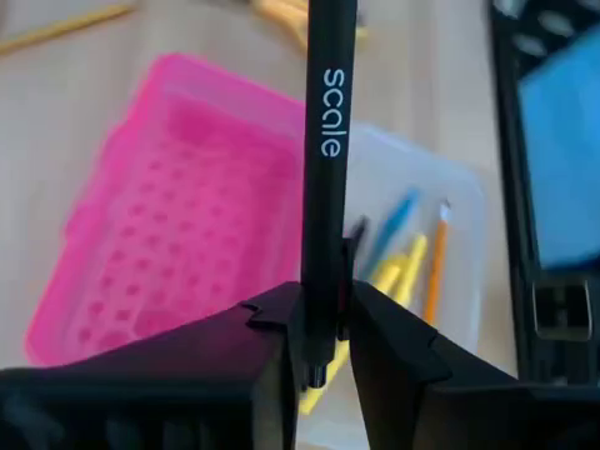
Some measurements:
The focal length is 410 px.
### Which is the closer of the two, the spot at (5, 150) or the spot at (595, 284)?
spot at (5, 150)

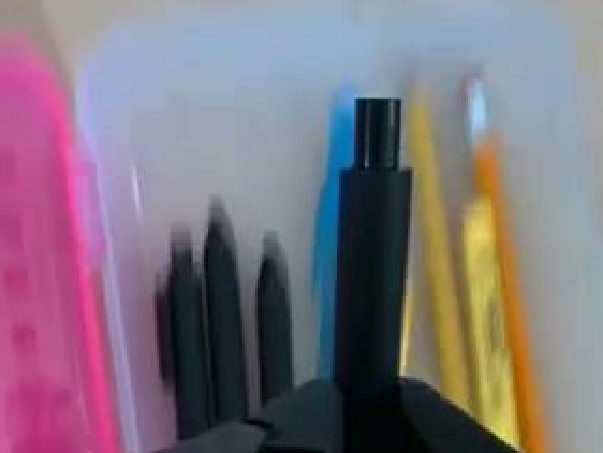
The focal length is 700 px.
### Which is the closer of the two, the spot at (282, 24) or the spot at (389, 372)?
spot at (389, 372)

